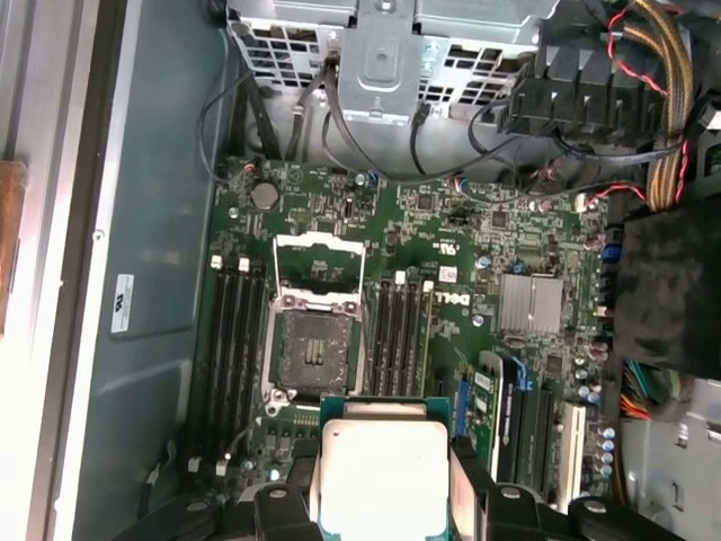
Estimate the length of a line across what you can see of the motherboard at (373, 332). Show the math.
Actual span ≈ 30.6 cm
Edges: (199, 322), (607, 346)
Apparent span = sqrt((607 - 199)^2 + (346 - 322)^2) = 409 px
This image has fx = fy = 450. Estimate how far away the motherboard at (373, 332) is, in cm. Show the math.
Depth = focal length * actual span / apparent span = 450 * 30.6 / 409 = 33.7 cm
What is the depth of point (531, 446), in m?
0.331
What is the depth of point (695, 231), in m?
0.252
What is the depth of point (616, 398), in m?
0.315
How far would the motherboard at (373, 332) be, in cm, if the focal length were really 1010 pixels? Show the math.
Depth = focal length * actual span / apparent span = 1010 * 30.6 / 409 = 75.6 cm
